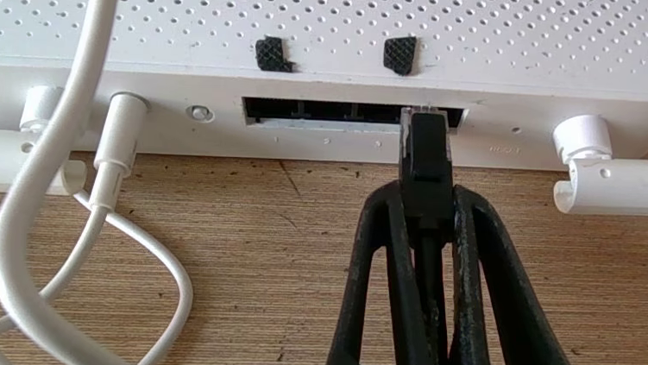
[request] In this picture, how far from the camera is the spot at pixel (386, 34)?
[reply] 14.1 cm
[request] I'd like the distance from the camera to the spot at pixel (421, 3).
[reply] 14.7 cm
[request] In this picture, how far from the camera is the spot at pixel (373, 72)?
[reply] 13.6 cm
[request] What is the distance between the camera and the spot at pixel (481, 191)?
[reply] 15.7 cm
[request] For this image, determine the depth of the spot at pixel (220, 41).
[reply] 13.9 cm
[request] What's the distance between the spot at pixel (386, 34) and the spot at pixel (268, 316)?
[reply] 7.5 cm
